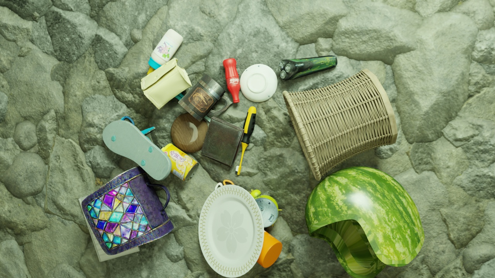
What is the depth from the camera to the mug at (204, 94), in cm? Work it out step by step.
Edge pixels: (219, 84), (191, 115)
Real span parallel to the image plane ≈ 11.4 cm
Span in the image = √((219 - 191)² + (115 - 84)²) = 42 px
Focal length ≈ 350 px
Depth = focal length × real span / span in the image = 350 × 11.4 / 42 = 95.0 cm
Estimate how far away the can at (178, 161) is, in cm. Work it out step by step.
Edge pixels: (161, 149), (194, 172)
Real span parallel to the image plane ≈ 11.6 cm
Span in the image = √((194 - 161)² + (172 - 149)²) = 40 px
Depth = focal length × real span / span in the image = 350 × 11.6 / 40 = 101.5 cm
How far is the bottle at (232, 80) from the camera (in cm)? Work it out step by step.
Edge pixels: (228, 58), (236, 103)
Real span parallel to the image plane ≈ 12.3 cm
Span in the image = √((236 - 228)² + (103 - 58)²) = 46 px
Depth = focal length × real span / span in the image = 350 × 12.3 / 46 = 93.6 cm
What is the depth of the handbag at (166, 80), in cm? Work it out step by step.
Edge pixels: (146, 97), (184, 69)
Real span parallel to the image plane ≈ 12.9 cm
Span in the image = √((184 - 146)² + (97 - 69)²) = 47 px
Depth = focal length × real span / span in the image = 350 × 12.9 / 47 = 96.1 cm
